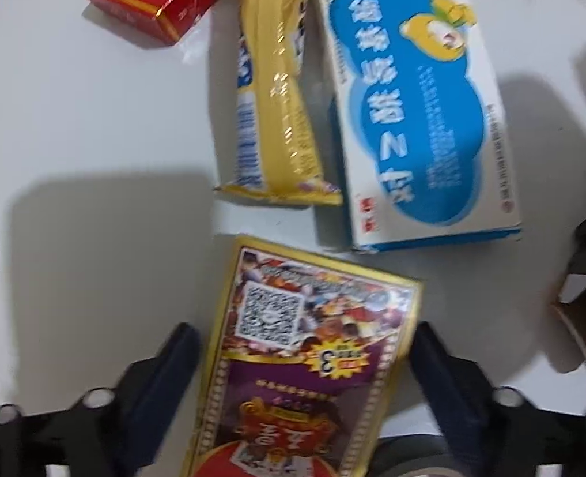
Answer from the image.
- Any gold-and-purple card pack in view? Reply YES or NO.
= YES
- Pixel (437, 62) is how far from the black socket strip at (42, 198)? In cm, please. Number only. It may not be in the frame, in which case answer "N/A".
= N/A
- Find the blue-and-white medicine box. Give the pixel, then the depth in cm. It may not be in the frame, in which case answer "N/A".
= (422, 107), 10.0 cm
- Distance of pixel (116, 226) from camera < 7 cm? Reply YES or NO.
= NO
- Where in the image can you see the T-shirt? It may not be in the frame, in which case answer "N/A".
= N/A
